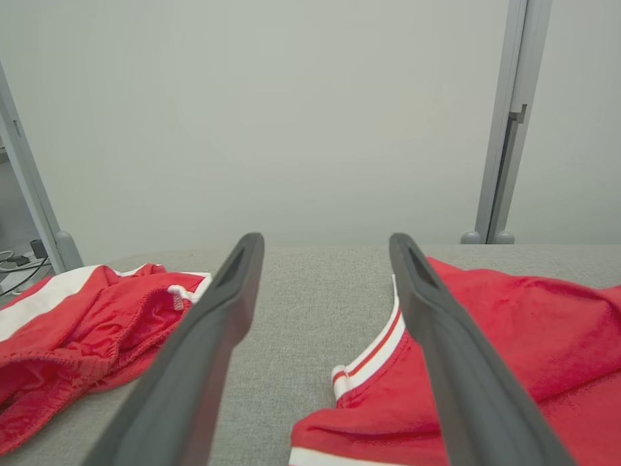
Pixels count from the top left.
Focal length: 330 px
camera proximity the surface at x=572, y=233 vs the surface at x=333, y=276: The surface at x=333, y=276
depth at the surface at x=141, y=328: 28.5 centimeters
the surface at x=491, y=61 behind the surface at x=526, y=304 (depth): 29.2 centimeters
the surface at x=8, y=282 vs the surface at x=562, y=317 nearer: The surface at x=562, y=317
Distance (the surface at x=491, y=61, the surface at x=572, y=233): 41.2 centimeters
